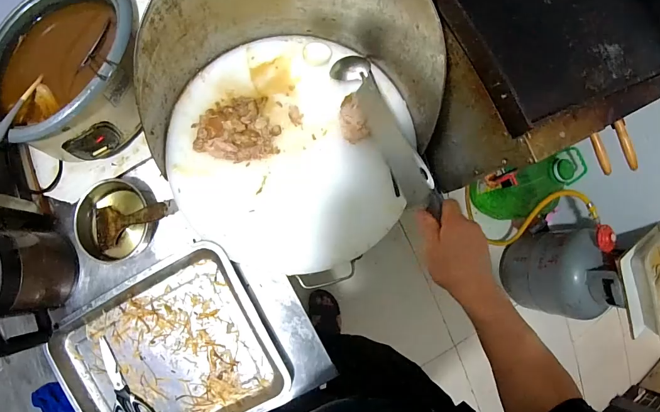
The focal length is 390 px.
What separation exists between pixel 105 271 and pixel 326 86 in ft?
1.657

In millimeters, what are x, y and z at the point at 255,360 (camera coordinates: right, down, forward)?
(-127, 261, 613)

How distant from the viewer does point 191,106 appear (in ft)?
2.031

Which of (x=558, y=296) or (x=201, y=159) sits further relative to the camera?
(x=558, y=296)

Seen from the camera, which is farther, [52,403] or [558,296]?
[558,296]

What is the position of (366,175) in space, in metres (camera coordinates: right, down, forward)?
(0.061, -0.052, 0.641)

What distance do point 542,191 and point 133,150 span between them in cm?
125.0

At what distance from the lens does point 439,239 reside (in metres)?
0.456

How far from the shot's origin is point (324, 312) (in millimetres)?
1435

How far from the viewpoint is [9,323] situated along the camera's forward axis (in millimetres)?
568

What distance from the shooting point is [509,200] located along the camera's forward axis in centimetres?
138.4

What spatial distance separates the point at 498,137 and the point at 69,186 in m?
0.710

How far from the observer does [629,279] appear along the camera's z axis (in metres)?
0.875

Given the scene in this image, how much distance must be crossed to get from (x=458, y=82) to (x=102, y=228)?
621 millimetres

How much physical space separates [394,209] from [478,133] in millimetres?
192

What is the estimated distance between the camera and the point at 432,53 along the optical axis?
51.1 centimetres

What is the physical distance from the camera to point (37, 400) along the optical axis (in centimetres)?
51.3

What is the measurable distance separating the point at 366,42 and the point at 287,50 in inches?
5.57

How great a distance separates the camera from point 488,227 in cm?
158.8

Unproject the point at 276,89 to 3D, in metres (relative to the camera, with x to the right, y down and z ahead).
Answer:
(-0.090, -0.203, 0.643)

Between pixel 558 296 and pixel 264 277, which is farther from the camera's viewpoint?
pixel 558 296
